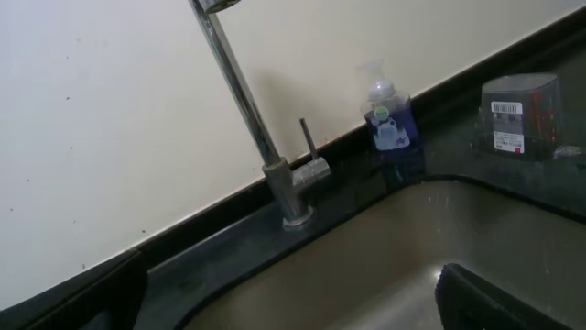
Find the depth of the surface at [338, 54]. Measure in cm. About 50.8 cm from the camera.
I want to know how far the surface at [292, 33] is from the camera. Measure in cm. It's about 47.8 cm away.
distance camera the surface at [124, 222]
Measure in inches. Roughly 18.3 in.
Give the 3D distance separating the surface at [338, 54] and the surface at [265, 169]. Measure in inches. It comes to 9.8 in.
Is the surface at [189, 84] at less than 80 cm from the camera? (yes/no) Yes
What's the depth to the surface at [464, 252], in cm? I'd estimate 39.3 cm.
